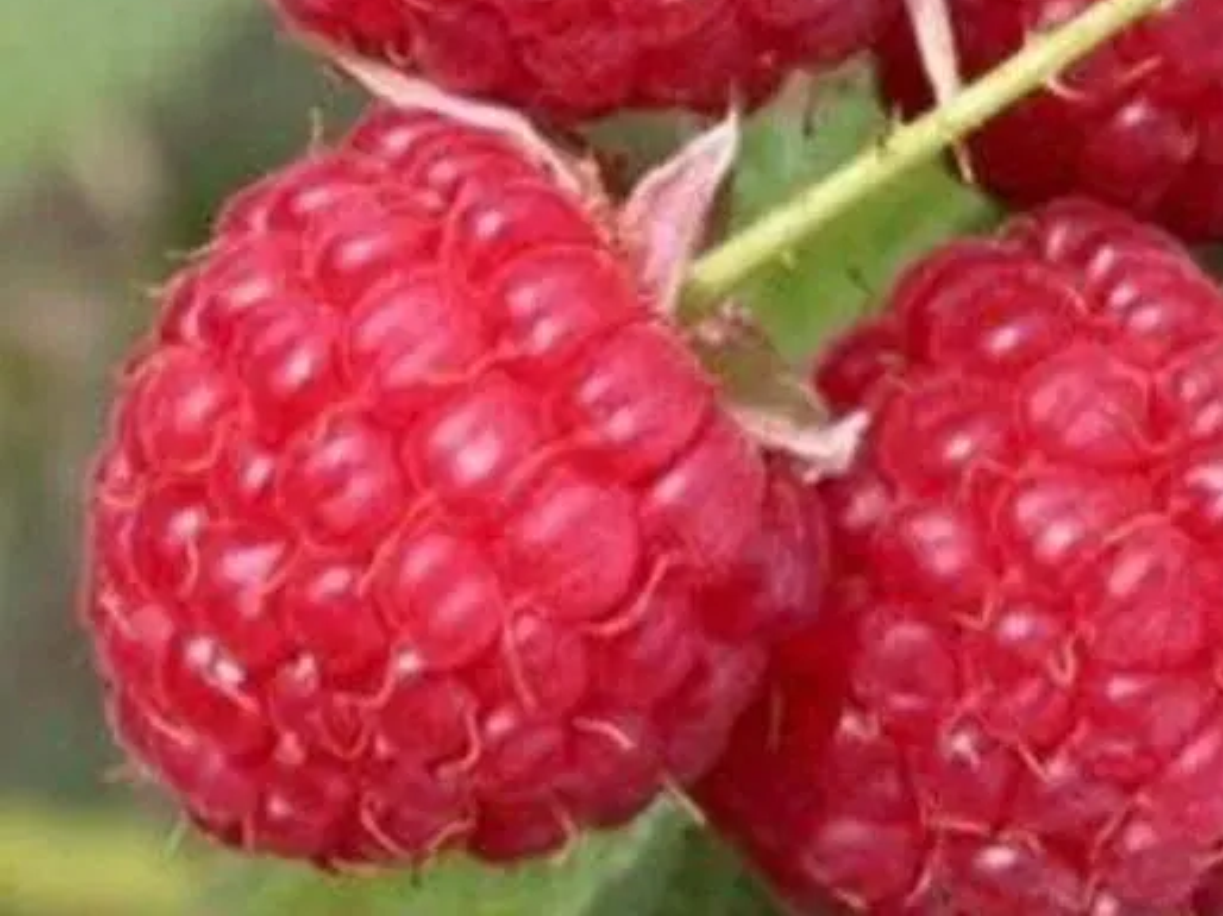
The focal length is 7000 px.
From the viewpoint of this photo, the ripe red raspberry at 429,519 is 18.8 centimetres away.
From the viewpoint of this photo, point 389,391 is 18.9 centimetres away.
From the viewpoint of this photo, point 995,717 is 19.3 centimetres away.
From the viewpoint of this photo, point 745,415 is 19.2 centimetres away.
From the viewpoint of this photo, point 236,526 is 19.0 centimetres away.
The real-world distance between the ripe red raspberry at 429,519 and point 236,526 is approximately 0.5 centimetres.
